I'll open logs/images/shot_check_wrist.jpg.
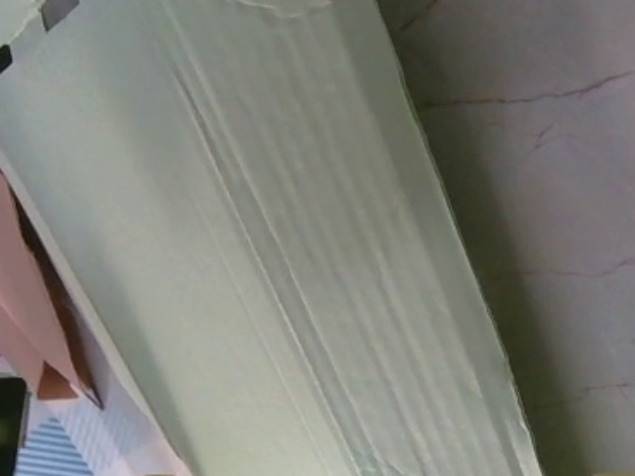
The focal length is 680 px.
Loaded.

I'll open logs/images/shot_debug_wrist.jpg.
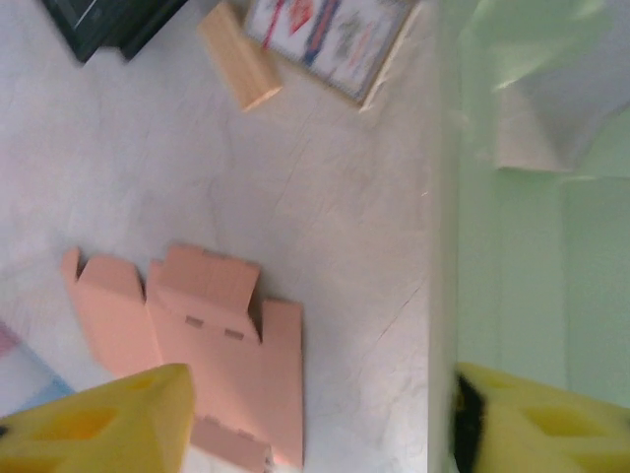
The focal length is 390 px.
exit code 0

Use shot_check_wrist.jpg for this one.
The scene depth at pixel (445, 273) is 3.9 inches.
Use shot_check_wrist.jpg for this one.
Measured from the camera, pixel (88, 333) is 15.9 inches away.
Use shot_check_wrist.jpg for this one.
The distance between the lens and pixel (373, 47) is 3.6 inches.
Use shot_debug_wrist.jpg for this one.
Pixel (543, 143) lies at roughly 8.1 inches from the camera.
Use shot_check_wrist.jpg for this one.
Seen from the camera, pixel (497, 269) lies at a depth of 4.4 inches.
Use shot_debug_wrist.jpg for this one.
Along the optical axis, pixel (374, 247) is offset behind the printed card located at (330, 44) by 2.5 inches.
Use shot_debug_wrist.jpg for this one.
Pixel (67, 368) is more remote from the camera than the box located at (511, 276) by 14.5 inches.
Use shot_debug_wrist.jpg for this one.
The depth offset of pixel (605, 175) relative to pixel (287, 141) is -2.8 inches.
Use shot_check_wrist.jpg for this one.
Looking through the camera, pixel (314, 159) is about 4.1 inches away.
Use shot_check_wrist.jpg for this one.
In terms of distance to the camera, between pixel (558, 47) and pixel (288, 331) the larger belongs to pixel (288, 331).
